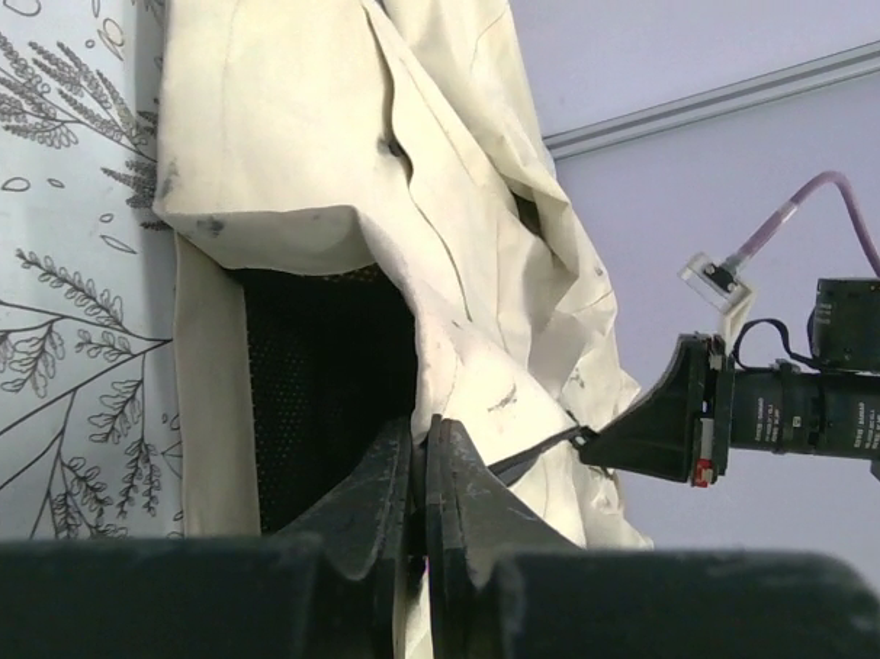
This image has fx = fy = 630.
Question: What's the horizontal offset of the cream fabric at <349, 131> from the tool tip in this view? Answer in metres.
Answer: Left 0.032 m

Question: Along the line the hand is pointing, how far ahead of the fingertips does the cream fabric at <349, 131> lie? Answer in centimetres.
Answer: Approx. 14.4 cm

